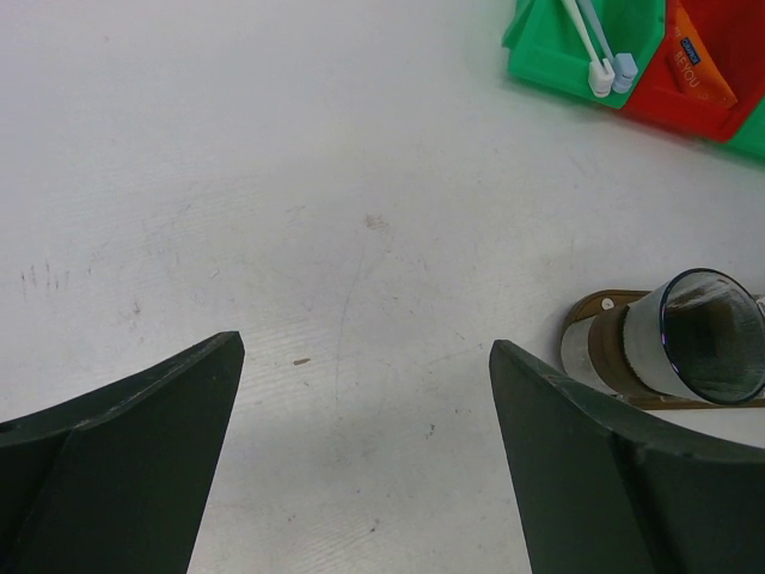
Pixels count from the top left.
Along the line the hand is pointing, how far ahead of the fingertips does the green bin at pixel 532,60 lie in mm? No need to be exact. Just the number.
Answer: 351
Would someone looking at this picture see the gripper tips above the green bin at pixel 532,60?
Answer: no
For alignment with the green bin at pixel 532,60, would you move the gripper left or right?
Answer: right
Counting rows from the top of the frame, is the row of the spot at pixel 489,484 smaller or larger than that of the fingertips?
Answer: larger
